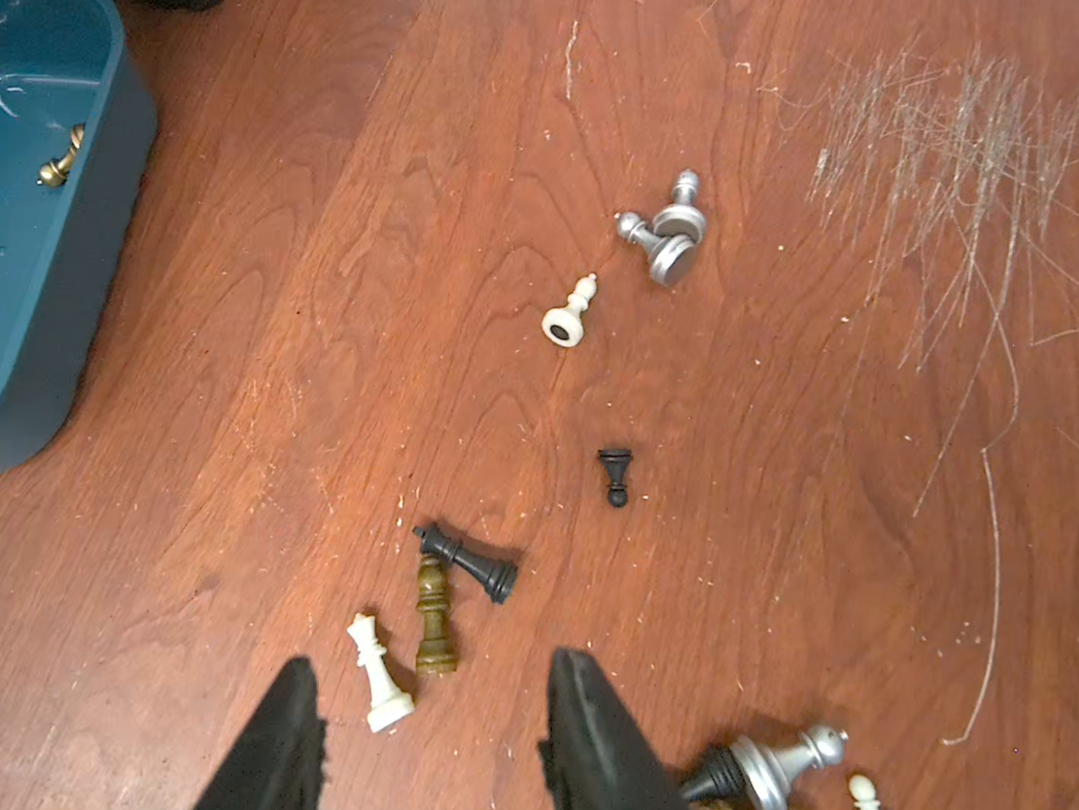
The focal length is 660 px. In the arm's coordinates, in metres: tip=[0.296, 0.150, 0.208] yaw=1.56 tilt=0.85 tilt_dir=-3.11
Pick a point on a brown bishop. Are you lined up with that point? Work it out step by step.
Brown bishop: pixel (435, 619)
Spot straight below the gripper: (472, 638)
Gap right in the image ≈ -0.015 m
Gap up in the image ≈ 0.007 m
Image right, in the arm's axes = (cos(yaw), sin(yaw)) = (cos(1.56), sin(1.56)) = (0.011, 1.000)
Image up, in the arm's axes = (-sin(yaw), cos(yaw)) = (-1.000, 0.011)
Move = gap right · image right + gap up · image up = -0.015 · (0.011, 1.000) + 0.007 · (-1.000, 0.011) = (-0.007, -0.015) m
Goal = tip + move = (0.296, 0.150) + (-0.007, -0.015) = (0.289, 0.135) m
Length of the move = √((-0.007)² + (-0.015)²) = 0.017 m
Lined up (within 0.02 m)? 0.017 < 0.02, so yes
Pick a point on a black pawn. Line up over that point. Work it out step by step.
Black pawn: pixel (616, 473)
Spot straight below the gripper: (472, 638)
Gap right in the image ≈ 0.065 m
Gap up in the image ≈ 0.063 m
Image right, in the arm's axes = (cos(yaw), sin(yaw)) = (cos(1.56), sin(1.56)) = (0.011, 1.000)
Image up, in the arm's axes = (-sin(yaw), cos(yaw)) = (-1.000, 0.011)
Move = gap right · image right + gap up · image up = 0.065 · (0.011, 1.000) + 0.063 · (-1.000, 0.011) = (-0.062, 0.066) m
Goal = tip + move = (0.296, 0.150) + (-0.062, 0.066) = (0.234, 0.216) m
Length of the move = √((-0.062)² + 0.066²) = 0.091 m
Lined up before the move (within 0.02 m)? 0.091 ≥ 0.02, so no
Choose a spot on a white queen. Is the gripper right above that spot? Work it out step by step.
White queen: pixel (381, 674)
Spot straight below the gripper: (472, 638)
Gap right in the image ≈ -0.037 m
Gap up in the image ≈ -0.012 m
Image right, in the arm's axes = (cos(yaw), sin(yaw)) = (cos(1.56), sin(1.56)) = (0.011, 1.000)
Image up, in the arm's axes = (-sin(yaw), cos(yaw)) = (-1.000, 0.011)
Move = gap right · image right + gap up · image up = -0.037 · (0.011, 1.000) + (-0.012) · (-1.000, 0.011) = (0.012, -0.037) m
Goal = tip + move = (0.296, 0.150) + (0.012, -0.037) = (0.308, 0.113) m
Length of the move = √(0.012² + (-0.037)²) = 0.039 m
Lined up (within 0.02 m)? 0.039 ≥ 0.02, so no
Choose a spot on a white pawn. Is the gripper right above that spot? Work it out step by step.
White pawn: pixel (572, 311)
Spot straight below the gripper: (472, 638)
Gap right in the image ≈ 0.050 m
Gap up in the image ≈ 0.134 m
Image right, in the arm's axes = (cos(yaw), sin(yaw)) = (cos(1.56), sin(1.56)) = (0.011, 1.000)
Image up, in the arm's axes = (-sin(yaw), cos(yaw)) = (-1.000, 0.011)
Move = gap right · image right + gap up · image up = 0.050 · (0.011, 1.000) + 0.134 · (-1.000, 0.011) = (-0.133, 0.051) m
Goal = tip + move = (0.296, 0.150) + (-0.133, 0.051) = (0.163, 0.201) m
Length of the move = √((-0.133)² + 0.051²) = 0.142 m
Lined up (within 0.02 m)? 0.142 ≥ 0.02, so no
